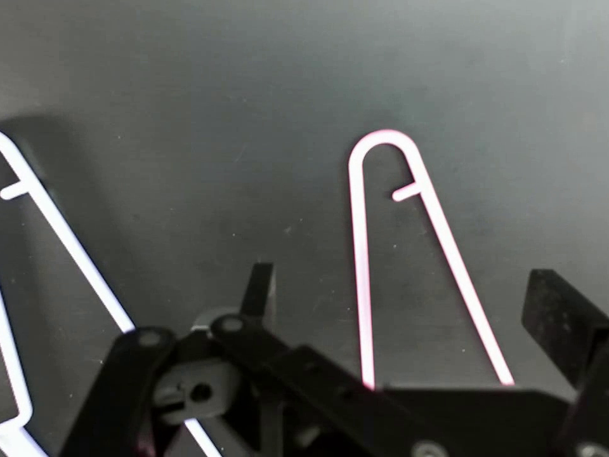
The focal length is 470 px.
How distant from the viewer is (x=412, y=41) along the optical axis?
23.8cm

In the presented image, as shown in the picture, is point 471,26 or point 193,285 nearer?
point 471,26

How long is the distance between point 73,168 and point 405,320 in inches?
8.44

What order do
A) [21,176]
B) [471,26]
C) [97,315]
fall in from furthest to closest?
[97,315] > [21,176] > [471,26]

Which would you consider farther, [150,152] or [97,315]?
[97,315]

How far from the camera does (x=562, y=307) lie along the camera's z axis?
135 millimetres

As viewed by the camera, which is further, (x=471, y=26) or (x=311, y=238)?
(x=311, y=238)

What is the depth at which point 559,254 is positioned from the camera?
28.0cm

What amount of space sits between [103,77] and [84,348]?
16.8 cm

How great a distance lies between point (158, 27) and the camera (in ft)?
0.77

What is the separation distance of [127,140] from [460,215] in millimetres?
191

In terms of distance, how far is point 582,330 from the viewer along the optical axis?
12.6 cm

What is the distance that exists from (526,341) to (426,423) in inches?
10.36

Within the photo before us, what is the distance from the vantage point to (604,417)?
0.252ft

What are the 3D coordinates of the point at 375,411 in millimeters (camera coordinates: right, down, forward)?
(12, 31, 78)

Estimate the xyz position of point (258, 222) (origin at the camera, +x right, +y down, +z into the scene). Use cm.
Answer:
(-2.6, -0.3, 27.0)

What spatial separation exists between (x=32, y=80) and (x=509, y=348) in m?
0.32

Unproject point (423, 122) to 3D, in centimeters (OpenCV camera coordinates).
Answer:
(6.5, -5.8, 25.2)

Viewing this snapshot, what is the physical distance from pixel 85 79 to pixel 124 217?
0.07 metres

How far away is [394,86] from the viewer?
0.804ft

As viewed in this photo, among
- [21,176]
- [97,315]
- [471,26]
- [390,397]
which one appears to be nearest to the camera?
[390,397]

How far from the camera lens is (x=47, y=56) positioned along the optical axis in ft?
0.78

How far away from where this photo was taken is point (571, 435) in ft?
0.24
